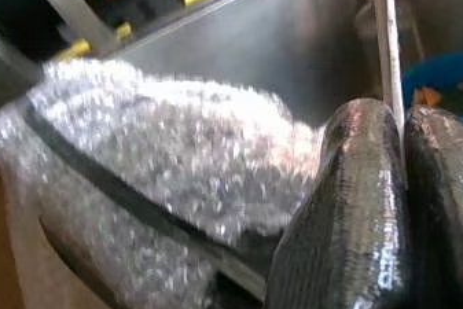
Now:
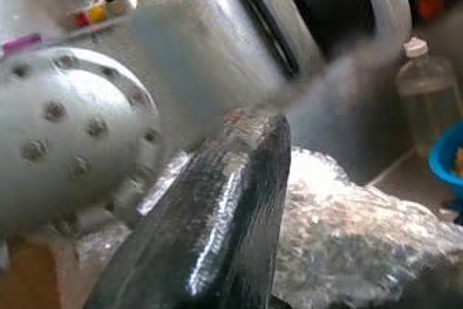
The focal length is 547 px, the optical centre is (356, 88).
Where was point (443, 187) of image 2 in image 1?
hidden
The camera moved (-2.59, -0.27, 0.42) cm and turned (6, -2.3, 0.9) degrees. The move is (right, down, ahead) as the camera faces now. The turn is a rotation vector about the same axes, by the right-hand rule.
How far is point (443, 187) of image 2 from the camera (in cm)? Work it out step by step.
Same point in image 1: hidden, so can't triangulate
Depth by eye ≈ 67.4 cm
